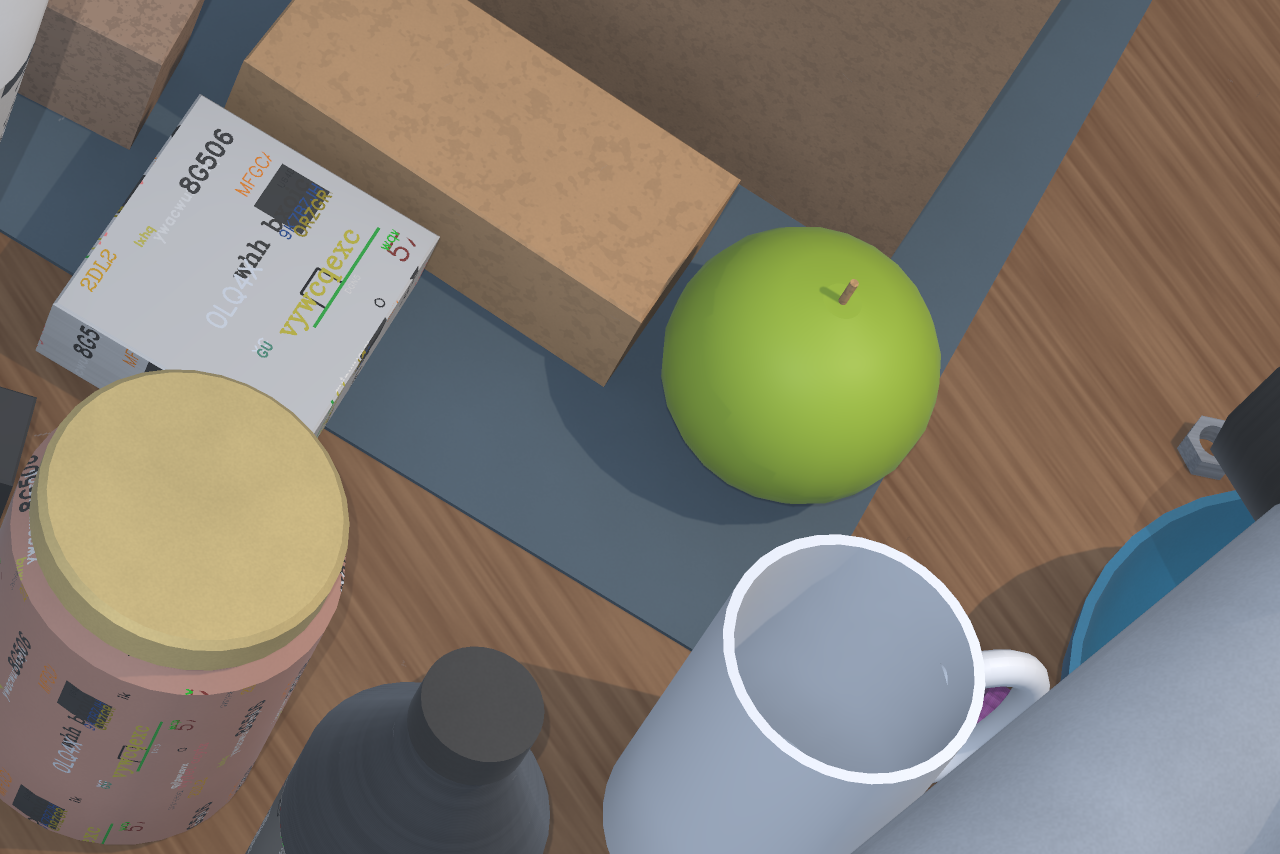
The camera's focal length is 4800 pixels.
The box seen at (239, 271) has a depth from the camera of 1.34 m.
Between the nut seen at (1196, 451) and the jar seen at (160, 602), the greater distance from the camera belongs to the nut.
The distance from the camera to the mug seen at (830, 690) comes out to 1.32 m.
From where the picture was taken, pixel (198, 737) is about 1.22 m away.
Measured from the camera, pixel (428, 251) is 1.36 m away.
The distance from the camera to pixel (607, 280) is 1.36 m.
